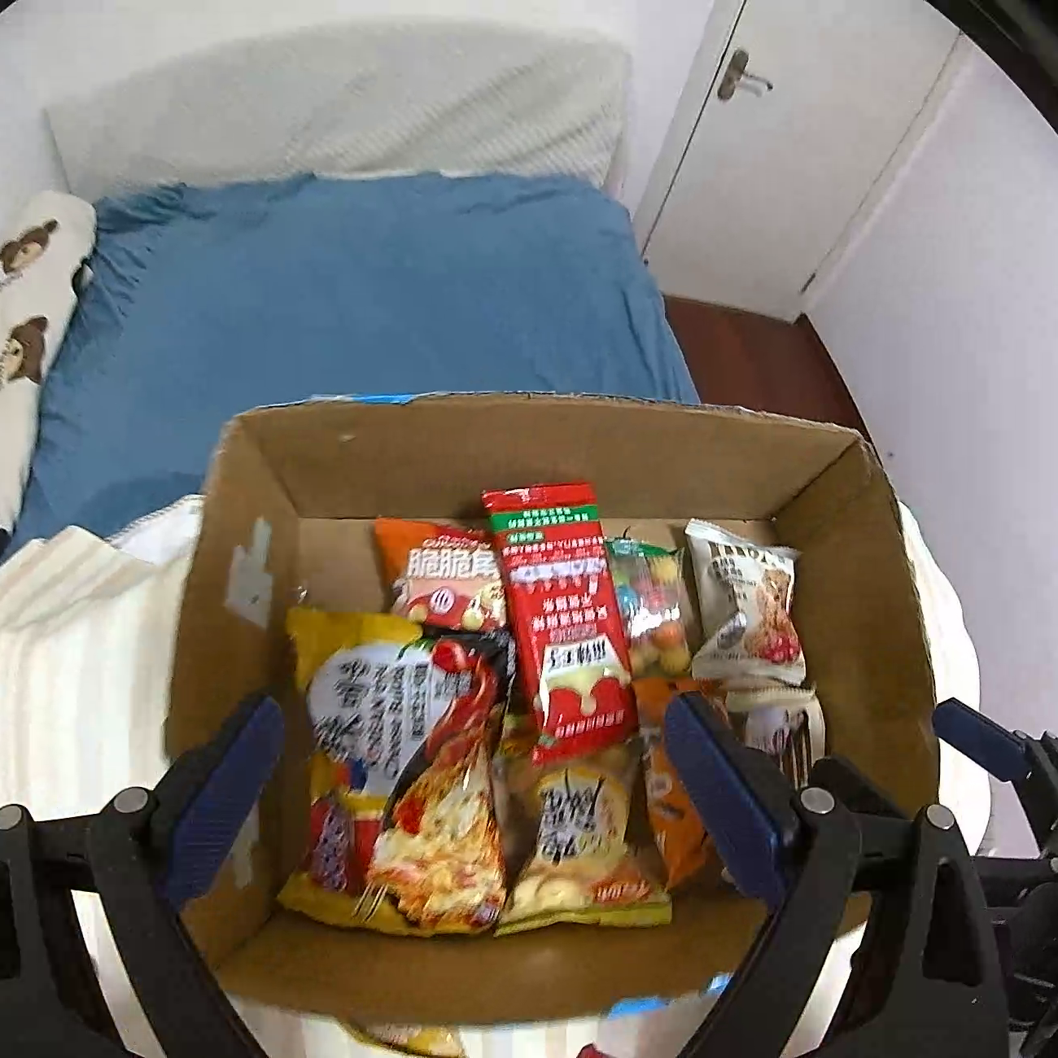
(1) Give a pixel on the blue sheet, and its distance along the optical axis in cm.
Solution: 370,294, 79.3 cm
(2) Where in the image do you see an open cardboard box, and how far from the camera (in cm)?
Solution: 631,440, 21.9 cm
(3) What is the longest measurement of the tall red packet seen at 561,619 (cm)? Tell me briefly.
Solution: Probably 13.0 cm.
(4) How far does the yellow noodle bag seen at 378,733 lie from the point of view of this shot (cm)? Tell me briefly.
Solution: I'd estimate 20.1 cm.
